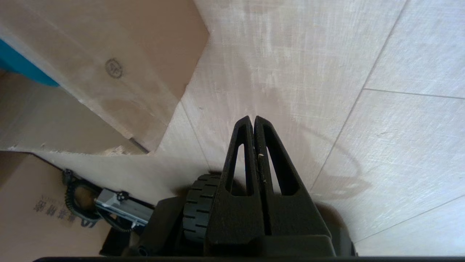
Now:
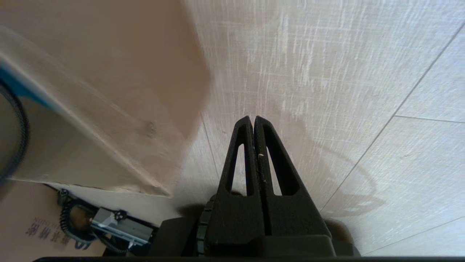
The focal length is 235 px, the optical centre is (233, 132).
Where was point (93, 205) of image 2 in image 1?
[97, 186]
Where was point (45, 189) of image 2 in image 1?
[50, 169]
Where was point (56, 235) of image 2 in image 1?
[63, 212]
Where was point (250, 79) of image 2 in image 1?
[215, 51]
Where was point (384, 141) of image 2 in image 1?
[358, 117]
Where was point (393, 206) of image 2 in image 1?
[379, 189]
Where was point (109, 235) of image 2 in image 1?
[114, 216]
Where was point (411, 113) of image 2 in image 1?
[380, 86]
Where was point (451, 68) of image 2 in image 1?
[412, 34]
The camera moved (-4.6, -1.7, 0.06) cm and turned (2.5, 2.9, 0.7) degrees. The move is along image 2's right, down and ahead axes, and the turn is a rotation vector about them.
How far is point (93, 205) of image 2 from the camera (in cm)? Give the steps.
Same point in image 1: (97, 186)
Lens distortion: small
Corrected for the turn = (97, 186) rotated by (-2.5, -2.9, -0.7) degrees = (80, 201)
Parallax in x = 80 - 93 = -13 px
Pixels from centre = 80 - 233 = -153 px
Depth = (focal length × move right - pixels from centre × move ahead) / parallax = (235 × (-4.6) - (-153) × 0.06) / (-13) = (-1081 - (-9.18)) / (-13) = -1071.82 / (-13) = 82.4 cm
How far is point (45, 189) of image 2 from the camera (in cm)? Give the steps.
Same point in image 1: (50, 169)
Lens distortion: small
Corrected for the turn = (50, 169) rotated by (-2.5, -2.9, -0.7) degrees = (29, 184)
Parallax in x = 29 - 45 = -16 px
Pixels from centre = 29 - 233 = -204 px
Depth = (focal length × move right - pixels from centre × move ahead) / parallax = (235 × (-4.6) - (-204) × 0.06) / (-16) = (-1081 - (-12.24)) / (-16) = -1068.76 / (-16) = 66.8 cm
